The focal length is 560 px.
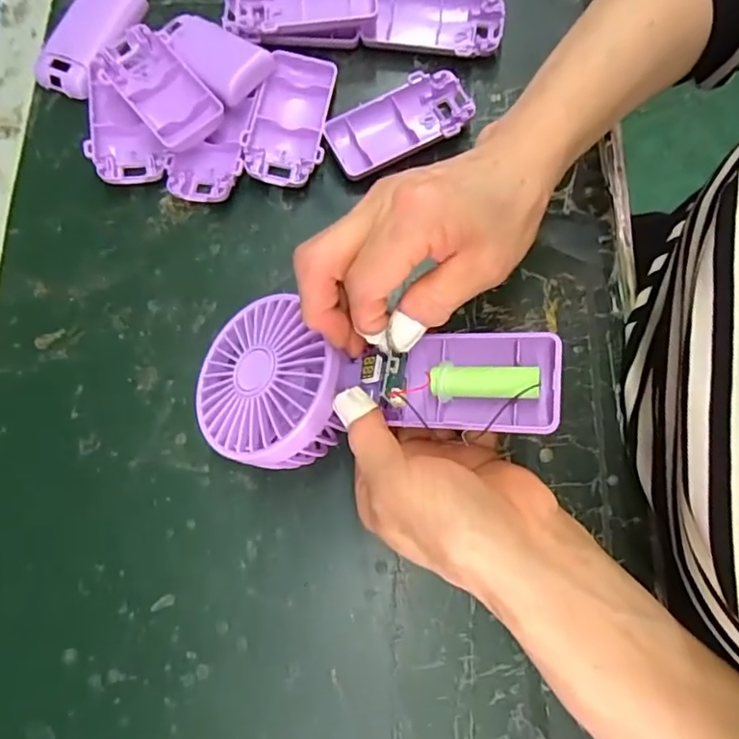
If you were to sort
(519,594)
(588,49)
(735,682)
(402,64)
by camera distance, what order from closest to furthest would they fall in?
1. (519,594)
2. (735,682)
3. (588,49)
4. (402,64)

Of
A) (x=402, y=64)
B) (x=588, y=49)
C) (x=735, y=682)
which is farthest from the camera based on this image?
(x=402, y=64)

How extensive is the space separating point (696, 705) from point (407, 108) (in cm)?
36.2

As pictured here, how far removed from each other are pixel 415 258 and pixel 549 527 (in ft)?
0.39

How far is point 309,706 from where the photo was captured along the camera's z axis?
286 millimetres

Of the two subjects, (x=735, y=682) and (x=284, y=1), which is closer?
(x=735, y=682)

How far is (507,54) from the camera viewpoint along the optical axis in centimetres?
38.5

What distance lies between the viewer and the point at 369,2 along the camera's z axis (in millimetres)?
389

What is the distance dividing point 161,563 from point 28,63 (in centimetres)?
36.5

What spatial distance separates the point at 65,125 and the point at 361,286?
11.56 inches

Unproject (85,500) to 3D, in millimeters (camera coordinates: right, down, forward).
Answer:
(-162, 75, 320)

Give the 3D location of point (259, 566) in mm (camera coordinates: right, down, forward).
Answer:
(-60, 108, 307)

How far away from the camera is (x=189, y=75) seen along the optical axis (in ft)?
1.21

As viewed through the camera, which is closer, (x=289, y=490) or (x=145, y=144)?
(x=289, y=490)

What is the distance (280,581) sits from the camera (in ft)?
1.00

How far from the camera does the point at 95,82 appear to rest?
1.254 ft

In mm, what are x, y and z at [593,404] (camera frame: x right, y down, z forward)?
(130, 21, 327)

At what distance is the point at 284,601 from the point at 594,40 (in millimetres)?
317

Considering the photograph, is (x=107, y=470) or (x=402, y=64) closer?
(x=107, y=470)

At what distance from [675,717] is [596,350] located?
0.623ft

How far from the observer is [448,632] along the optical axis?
0.975 feet

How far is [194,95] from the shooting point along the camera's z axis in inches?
14.46

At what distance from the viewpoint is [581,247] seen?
35.0 centimetres
